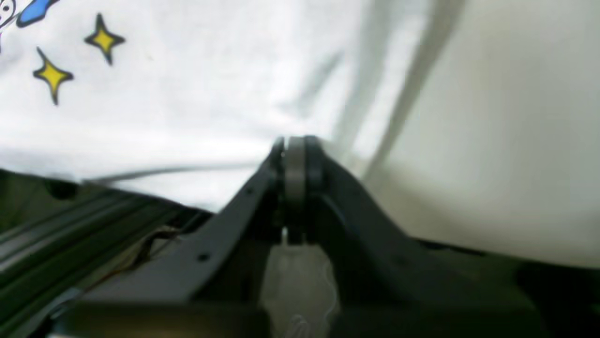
[request] Compute the depth of the t-shirt at [250, 94] in camera coordinates. Roughly is fine.
[reply] 15 centimeters
[request] What's the distance to pixel [560, 191] from the camera position? Roughly is fine.
[reply] 13 centimeters
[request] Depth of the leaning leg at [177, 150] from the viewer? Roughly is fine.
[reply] no leaning leg in this image
[request] What's the depth of pixel [448, 280] in this frame? Roughly is fine.
[reply] 5 centimeters
